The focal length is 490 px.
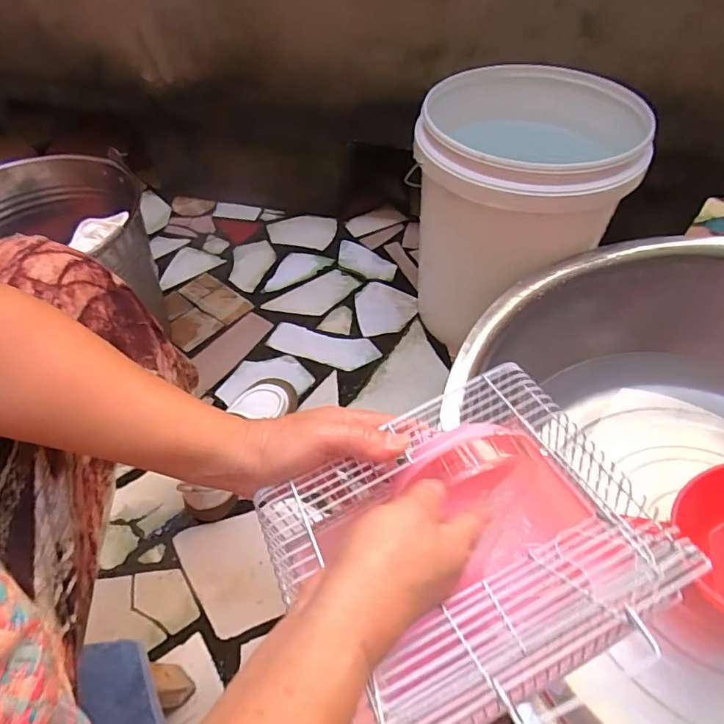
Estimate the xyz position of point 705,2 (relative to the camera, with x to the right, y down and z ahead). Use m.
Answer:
(0.484, -0.506, 0.688)

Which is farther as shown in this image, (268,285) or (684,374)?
(268,285)

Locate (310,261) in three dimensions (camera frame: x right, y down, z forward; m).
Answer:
(-0.110, -0.216, 1.052)

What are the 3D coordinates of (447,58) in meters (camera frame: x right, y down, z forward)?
(0.143, -0.507, 0.816)

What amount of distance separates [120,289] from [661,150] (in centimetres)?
91.5

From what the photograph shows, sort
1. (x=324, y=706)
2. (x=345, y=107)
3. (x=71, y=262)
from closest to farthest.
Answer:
1. (x=324, y=706)
2. (x=71, y=262)
3. (x=345, y=107)

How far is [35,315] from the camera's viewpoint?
0.952ft

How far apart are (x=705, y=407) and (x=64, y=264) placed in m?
0.854

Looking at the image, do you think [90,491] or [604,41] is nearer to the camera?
[90,491]

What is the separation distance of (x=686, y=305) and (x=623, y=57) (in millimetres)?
400

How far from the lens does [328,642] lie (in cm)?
20.2

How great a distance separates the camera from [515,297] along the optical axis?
63.1cm

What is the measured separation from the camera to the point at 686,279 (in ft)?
2.284

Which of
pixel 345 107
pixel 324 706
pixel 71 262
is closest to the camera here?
pixel 324 706

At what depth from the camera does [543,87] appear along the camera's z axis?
762mm

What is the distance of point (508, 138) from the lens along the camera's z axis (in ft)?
2.677

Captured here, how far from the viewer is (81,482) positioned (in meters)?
0.366

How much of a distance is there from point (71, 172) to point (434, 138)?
0.582 m

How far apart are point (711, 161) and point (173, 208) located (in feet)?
3.686

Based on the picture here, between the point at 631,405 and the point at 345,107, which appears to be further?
the point at 345,107

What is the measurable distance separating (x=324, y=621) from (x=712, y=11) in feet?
3.067

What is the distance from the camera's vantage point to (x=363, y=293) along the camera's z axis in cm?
99.3

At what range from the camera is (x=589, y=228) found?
0.649 m
